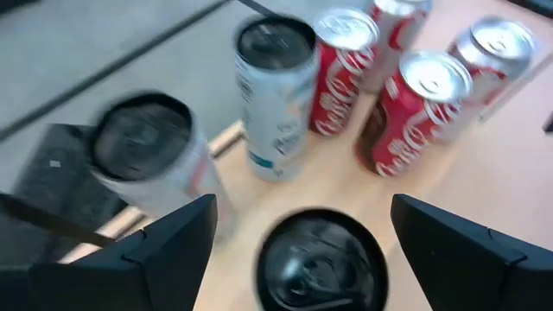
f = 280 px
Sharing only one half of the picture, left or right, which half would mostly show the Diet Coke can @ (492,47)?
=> right
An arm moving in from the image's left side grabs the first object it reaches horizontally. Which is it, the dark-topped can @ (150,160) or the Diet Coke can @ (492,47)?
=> the dark-topped can
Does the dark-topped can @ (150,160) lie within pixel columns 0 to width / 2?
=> yes
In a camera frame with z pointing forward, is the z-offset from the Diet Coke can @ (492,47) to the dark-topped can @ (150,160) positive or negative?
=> negative
